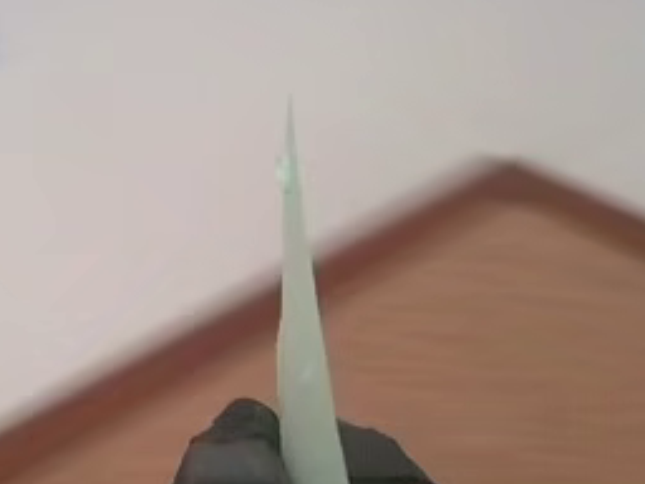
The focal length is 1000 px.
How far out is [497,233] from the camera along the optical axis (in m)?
0.323

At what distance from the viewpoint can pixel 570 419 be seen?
25.1 centimetres

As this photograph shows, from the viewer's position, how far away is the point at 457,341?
276 millimetres

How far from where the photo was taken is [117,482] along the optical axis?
226 millimetres

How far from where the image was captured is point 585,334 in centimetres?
28.1

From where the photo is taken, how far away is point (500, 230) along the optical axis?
324 mm

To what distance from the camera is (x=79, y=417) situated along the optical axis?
0.804ft

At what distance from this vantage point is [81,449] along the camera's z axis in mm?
234

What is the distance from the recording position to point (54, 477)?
0.225 m
